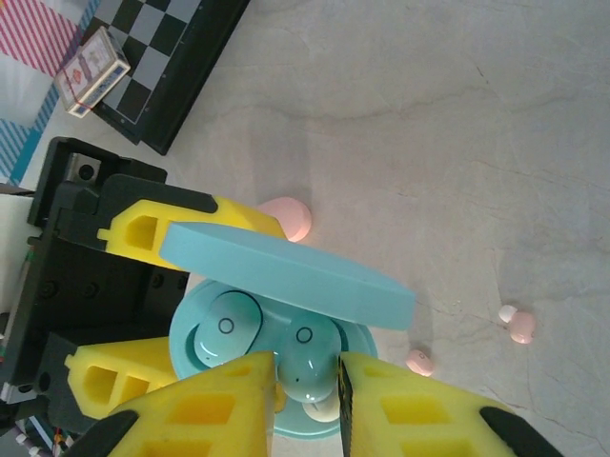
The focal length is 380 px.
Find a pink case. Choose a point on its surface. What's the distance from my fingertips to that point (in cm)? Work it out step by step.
Where the fingertips would meet: at (306, 370), depth ~ 9.3 cm
Pink case: at (289, 217), depth ~ 32.8 cm
Ahead = object depth - fingertip depth = 32.8 - 9.3 = 23.5 cm
Right of the fingertips ~ -1.1 cm
Down from the fingertips ~ -4.6 cm
Straight-line distance = sqrt(ahead**2 + right**2 + down**2) = sqrt(23.5**2 + (-1.1)**2 + (-4.6)**2) = 24.0 cm
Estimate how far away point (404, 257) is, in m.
0.308
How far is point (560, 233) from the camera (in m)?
0.264
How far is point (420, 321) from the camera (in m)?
0.296
